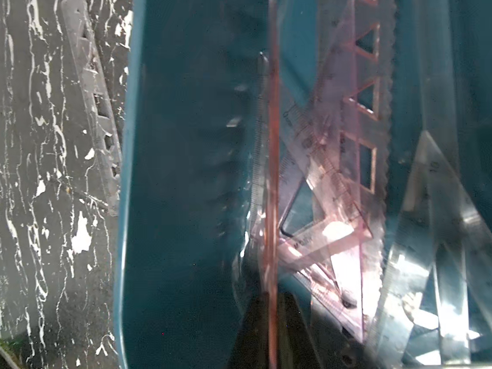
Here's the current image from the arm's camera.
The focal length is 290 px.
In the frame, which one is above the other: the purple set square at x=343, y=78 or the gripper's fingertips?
In the frame, the purple set square at x=343, y=78 is above the gripper's fingertips.
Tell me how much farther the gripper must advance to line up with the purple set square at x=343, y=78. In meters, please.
Roughly 0.057 meters.
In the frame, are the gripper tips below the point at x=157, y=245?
Yes.
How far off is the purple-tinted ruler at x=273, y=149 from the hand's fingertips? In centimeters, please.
Approximately 6.6 centimeters.
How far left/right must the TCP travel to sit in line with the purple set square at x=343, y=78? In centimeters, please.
About 2.8 centimeters right.
